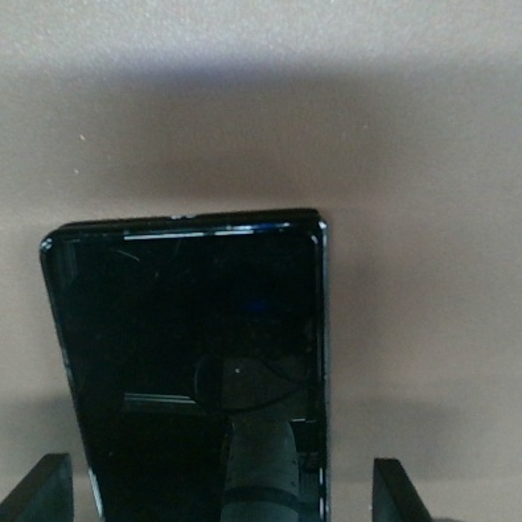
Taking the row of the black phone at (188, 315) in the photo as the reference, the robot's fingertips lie below it.
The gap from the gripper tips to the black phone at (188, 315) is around 2.4 in.
